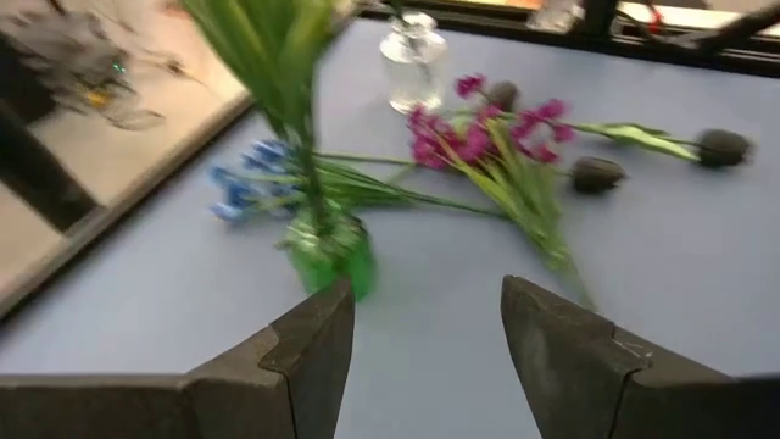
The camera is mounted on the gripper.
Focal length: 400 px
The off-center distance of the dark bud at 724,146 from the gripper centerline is 304 mm right.
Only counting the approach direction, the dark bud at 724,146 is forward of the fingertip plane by 279 mm.
